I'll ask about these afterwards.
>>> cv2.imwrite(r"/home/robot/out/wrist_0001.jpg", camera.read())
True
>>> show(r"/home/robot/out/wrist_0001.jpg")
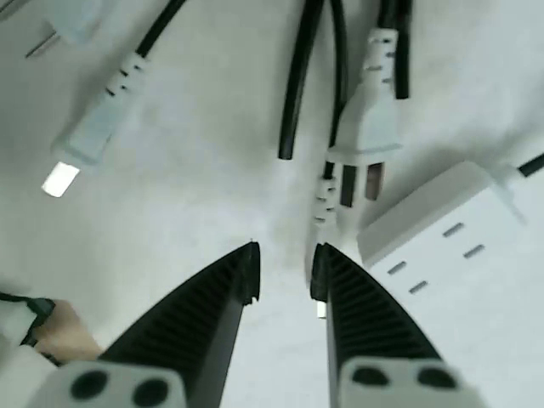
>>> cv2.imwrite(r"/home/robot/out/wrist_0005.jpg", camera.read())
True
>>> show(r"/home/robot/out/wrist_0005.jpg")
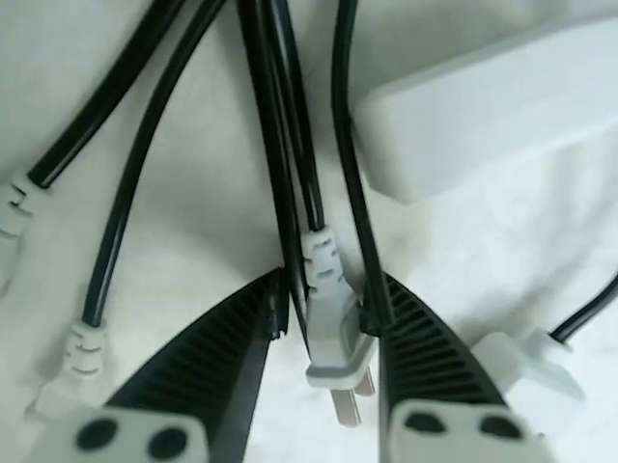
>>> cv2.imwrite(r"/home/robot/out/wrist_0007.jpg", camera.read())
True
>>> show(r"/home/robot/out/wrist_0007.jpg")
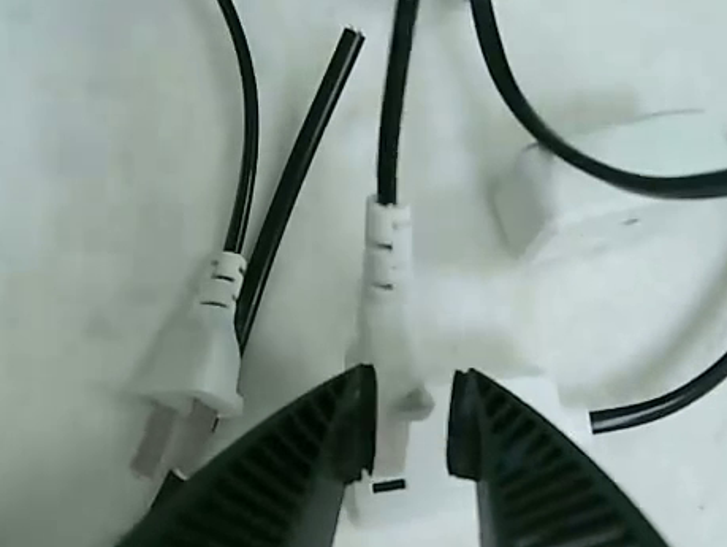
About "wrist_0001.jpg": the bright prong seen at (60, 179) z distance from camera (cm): 14.3
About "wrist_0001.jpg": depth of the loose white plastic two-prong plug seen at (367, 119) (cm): 11.9
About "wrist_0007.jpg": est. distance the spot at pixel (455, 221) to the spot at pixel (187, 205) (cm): 6.5
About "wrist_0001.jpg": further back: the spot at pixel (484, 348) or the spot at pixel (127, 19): spot at pixel (484, 348)
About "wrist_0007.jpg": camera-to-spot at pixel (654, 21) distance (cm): 19.5
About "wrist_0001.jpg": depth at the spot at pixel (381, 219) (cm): 14.3
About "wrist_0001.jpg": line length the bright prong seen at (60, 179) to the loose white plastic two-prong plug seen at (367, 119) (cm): 11.3
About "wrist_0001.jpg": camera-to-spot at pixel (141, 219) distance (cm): 14.9
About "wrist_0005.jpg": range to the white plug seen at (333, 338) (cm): 10.3
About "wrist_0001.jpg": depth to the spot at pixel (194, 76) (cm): 12.4
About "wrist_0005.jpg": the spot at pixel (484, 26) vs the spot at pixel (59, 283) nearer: spot at pixel (484, 26)
